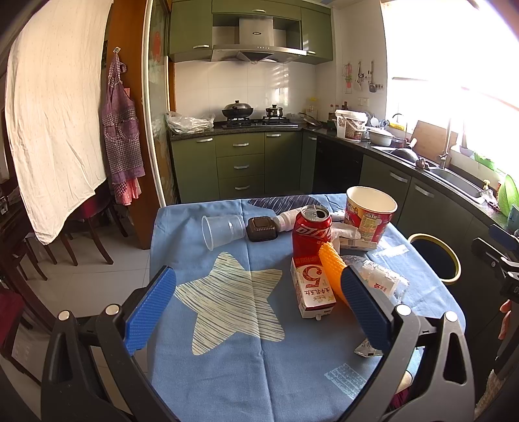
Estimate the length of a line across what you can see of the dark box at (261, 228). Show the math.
Physical span ~ 6.2 cm
Endpoints: (260, 216), (263, 241)
Apparent span = sqrt((263 - 260)**2 + (241 - 216)**2) = 25 px
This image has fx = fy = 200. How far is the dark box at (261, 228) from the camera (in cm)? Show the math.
Distance = focal length * physical span / apparent span = 200 * 6.2 / 25 = 49.6 cm
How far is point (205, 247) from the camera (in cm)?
43.9
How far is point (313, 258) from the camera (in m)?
0.352
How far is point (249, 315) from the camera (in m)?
0.290
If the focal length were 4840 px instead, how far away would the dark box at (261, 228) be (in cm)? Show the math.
Distance = focal length * physical span / apparent span = 4840 * 6.2 / 25 = 1200.3 cm
